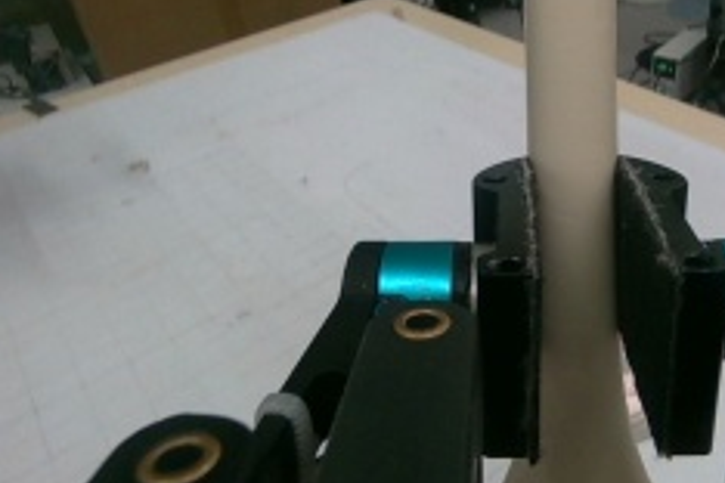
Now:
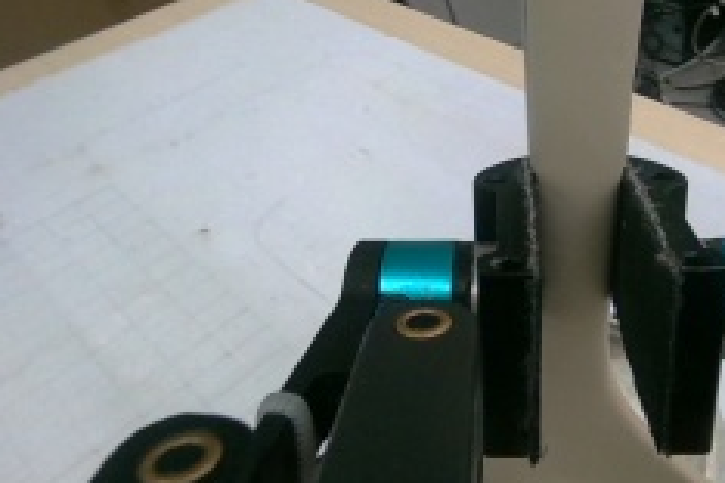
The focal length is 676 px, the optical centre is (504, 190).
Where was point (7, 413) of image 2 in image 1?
[149, 289]
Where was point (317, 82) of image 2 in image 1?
[405, 80]
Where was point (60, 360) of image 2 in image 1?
[189, 259]
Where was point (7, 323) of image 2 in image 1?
[151, 233]
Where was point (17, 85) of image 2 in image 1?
[165, 76]
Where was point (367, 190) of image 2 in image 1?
[438, 158]
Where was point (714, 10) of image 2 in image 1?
out of view
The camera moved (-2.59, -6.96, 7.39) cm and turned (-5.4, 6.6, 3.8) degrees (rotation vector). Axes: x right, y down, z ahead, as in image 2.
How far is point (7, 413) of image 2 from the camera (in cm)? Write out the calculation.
Same point in image 1: (149, 289)
Lens distortion: small
With the camera's turn undone = (149, 289) rotated by (5.4, -6.6, -3.8) degrees = (54, 257)
Shift in y = 257 - 413 = -156 px
Pixels from centre = 257 - 190 = 67 px
Depth = (focal length * move down - pixels from centre * move ahead) / shift = (676 * (-6.96) - 67 * 7.39) / (-156) = (-4704.96 - 495.13) / (-156) = -5200.09 / (-156) = 33.3 cm
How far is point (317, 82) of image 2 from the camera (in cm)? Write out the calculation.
Same point in image 1: (405, 80)
Lens distortion: small
With the camera's turn undone = (405, 80) rotated by (5.4, -6.6, -3.8) degrees = (311, 20)
Shift in y = 20 - 82 = -62 px
Pixels from centre = 20 - 190 = -170 px
Depth = (focal length * move down - pixels from centre * move ahead) / shift = (676 * (-6.96) - (-170) * 7.39) / (-62) = (-4704.96 - (-1256.3)) / (-62) = -3448.66 / (-62) = 55.6 cm
